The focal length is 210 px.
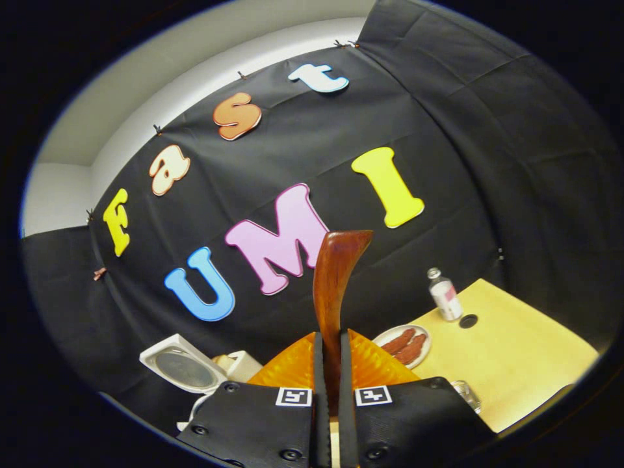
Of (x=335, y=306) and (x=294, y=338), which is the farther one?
(x=294, y=338)

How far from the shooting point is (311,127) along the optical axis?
2.237ft

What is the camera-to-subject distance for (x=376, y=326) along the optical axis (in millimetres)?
672

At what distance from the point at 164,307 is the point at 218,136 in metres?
0.888

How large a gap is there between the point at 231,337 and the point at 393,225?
2.688 ft

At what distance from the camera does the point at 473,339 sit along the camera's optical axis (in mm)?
310

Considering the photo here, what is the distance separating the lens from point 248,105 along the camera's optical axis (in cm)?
70.6

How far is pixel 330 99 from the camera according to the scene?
67.2 cm

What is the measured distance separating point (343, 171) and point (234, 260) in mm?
521

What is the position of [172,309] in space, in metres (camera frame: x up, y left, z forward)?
(-0.380, 0.650, 0.748)

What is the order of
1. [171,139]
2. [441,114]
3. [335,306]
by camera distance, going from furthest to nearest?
[171,139] > [441,114] > [335,306]

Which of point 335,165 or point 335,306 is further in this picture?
point 335,165

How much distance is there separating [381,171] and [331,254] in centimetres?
64.1

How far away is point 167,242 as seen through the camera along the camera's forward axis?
74.8 centimetres

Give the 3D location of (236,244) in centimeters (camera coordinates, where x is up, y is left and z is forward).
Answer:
(-4.3, 27.1, 72.3)

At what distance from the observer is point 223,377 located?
42.0 centimetres

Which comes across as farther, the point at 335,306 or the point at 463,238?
the point at 463,238

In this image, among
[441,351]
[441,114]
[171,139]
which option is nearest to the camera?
[441,351]

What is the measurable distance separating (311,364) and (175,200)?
0.901 meters

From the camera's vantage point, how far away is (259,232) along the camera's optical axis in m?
0.712

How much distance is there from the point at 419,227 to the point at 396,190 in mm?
164

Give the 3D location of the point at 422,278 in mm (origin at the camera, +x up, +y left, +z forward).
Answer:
(-177, -385, 648)

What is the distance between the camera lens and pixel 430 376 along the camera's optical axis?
0.977ft
